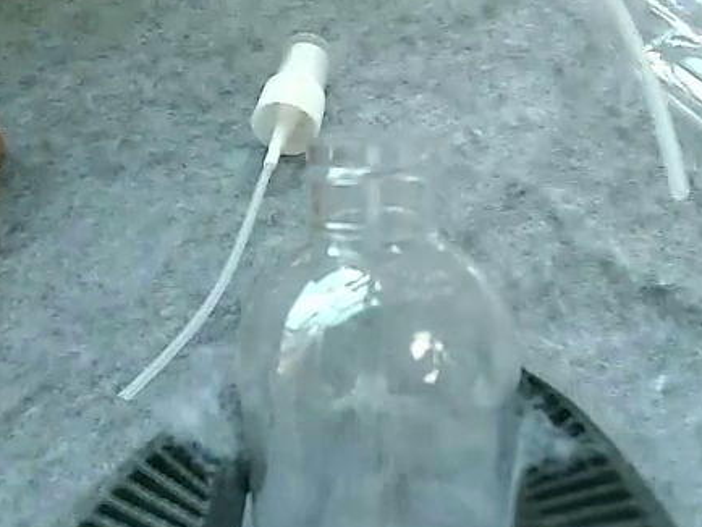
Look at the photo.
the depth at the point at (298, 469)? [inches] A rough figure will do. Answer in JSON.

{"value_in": 4}

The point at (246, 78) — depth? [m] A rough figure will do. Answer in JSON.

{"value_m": 0.27}

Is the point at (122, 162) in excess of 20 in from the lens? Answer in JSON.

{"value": false}

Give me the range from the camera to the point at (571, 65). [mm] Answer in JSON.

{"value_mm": 265}

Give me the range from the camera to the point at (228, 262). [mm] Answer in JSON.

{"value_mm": 225}

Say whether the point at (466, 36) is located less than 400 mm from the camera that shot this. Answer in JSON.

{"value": true}

